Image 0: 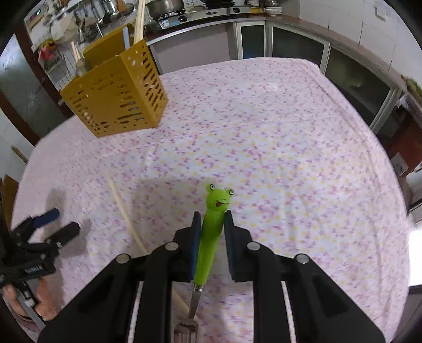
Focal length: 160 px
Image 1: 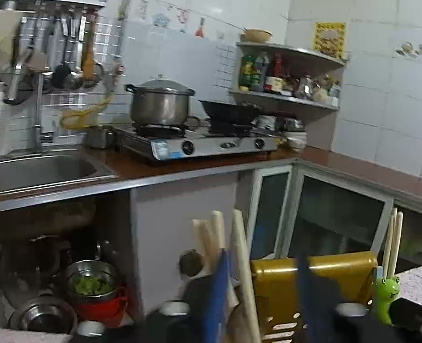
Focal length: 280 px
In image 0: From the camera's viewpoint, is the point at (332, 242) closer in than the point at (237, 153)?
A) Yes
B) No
A)
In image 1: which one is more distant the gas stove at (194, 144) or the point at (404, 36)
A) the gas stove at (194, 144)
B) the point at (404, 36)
B)
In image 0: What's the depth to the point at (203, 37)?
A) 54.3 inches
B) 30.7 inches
B)
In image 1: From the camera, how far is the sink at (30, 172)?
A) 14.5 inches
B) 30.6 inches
B)
